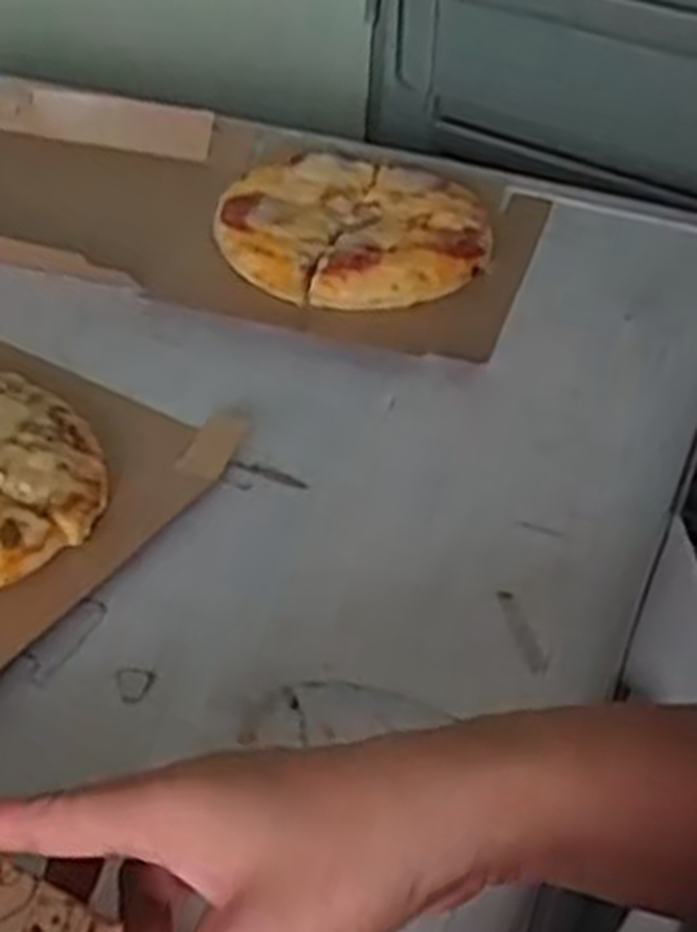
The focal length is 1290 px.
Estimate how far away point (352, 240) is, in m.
0.693
